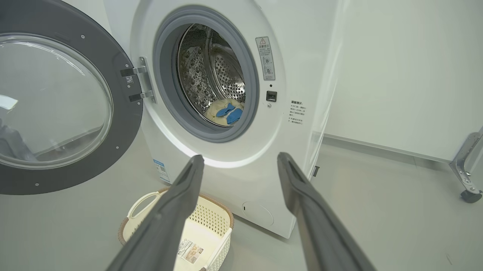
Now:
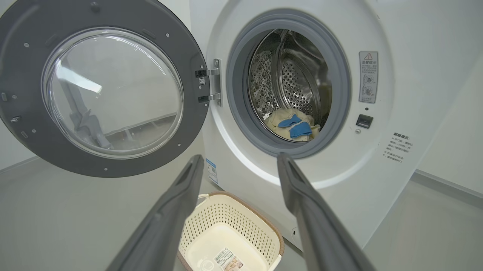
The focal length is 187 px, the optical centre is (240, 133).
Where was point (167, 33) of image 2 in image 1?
[82, 34]
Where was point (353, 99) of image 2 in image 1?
[259, 79]
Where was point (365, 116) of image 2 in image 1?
[271, 91]
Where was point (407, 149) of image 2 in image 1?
[303, 112]
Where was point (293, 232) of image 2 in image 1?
[244, 208]
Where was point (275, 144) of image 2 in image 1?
[214, 132]
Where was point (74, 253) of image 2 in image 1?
out of view
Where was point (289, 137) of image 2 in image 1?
[226, 123]
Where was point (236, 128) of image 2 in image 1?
[175, 123]
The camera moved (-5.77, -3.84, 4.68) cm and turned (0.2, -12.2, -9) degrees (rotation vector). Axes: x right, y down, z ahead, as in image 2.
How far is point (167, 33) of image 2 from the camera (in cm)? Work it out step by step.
Match in image 1: (82, 34)
Lens distortion: too large to triangulate
Estimated depth ≈ 41.8 cm
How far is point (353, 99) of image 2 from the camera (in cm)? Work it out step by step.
Match in image 1: (259, 79)
Lens distortion: small
Without the rotation = (259, 79) rotated by (-0.2, 12.2, 9) degrees = (309, 84)
Shift in x = 309 − 353 = -44 px
Pixels from centre = 309 − 240 = 69 px
Depth = (focal length × move right − pixels from centre × move ahead) / shift = (187 × (-5.77) − 69 × 4.68) / (-44) = (-1078.99 − 322.92) / (-44) = -1401.91 / (-44) = 31.9 cm
